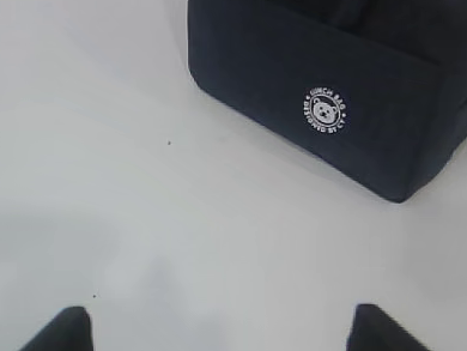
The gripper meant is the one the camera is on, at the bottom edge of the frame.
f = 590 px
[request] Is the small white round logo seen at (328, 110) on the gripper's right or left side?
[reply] right
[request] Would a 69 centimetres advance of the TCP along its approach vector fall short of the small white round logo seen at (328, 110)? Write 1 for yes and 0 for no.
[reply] 0
